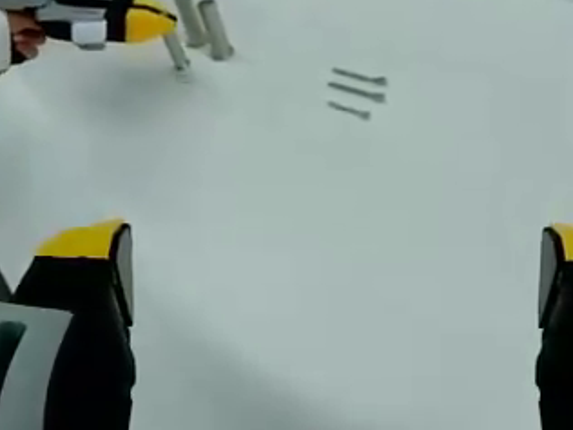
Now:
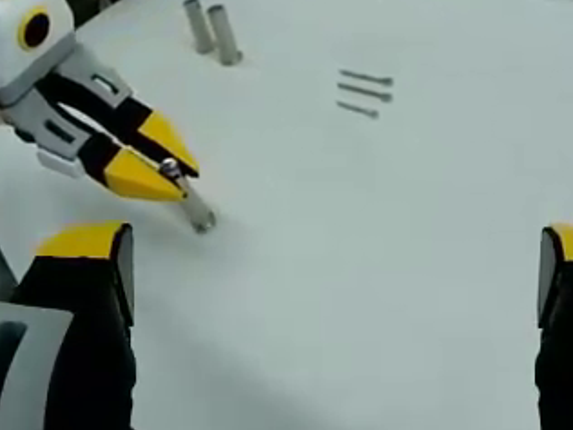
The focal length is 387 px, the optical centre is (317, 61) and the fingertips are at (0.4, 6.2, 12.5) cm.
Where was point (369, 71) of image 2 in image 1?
[362, 70]
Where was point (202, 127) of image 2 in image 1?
[193, 125]
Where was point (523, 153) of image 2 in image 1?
[518, 158]
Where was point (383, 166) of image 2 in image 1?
[375, 168]
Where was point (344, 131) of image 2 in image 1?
[336, 131]
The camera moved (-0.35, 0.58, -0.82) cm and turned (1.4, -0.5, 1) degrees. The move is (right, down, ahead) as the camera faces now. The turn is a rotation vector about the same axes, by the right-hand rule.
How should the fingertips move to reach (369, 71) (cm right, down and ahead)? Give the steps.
Same point in image 1: (362, 70)
Lens distortion: small
With the camera's turn undone = (362, 70) rotated by (-1.4, 0.5, -1) degrees = (366, 79)
Shift in y = 79 − 71 = 8 px, too small to triangulate
Depth by eye ≈ 36.5 cm
Right of the camera = (x − centre x) × depth / focal length = (369 − 317) × 36.5 / 387 = 4.9 cm
Down from the camera = (y − centre y) × depth / focal length = (71 − 61) × 36.5 / 387 = 0.9 cm
Offset = (right, down, depth) − fingertips = (4.9, 0.9, 36.5) − (0.4, 6.2, 12.5) = (4.5, -5.3, 24.0) cm
Would closing now pinch that exact spot? no
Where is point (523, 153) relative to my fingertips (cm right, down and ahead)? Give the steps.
Same point in image 1: (518, 158)
Lens distortion: large, but it has little effect on this depth
With the camera's turn undone = (518, 158) rotated by (-1.4, 0.5, -1) degrees = (525, 165)
Shift in y = 165 − 153 = 12 px
Pixels from centre = 165 − 61 = 104 px
Depth = (focal length × move down − pixels from centre × move ahead) / shift = (387 × 0.58 − 104 × (-0.82)) / 12 = (224.46 − (-85.28)) / 12 = 309.74 / 12 = 25.8 cm
Right of the camera ≈ 15.6 cm
Down from the camera ≈ 6.9 cm
Offset = (right, down, depth) − fingertips = (15.6, 6.9, 25.8) − (0.4, 6.2, 12.5) = (15.2, 0.7, 13.3) cm
Would closing now pinch that exact spot? no
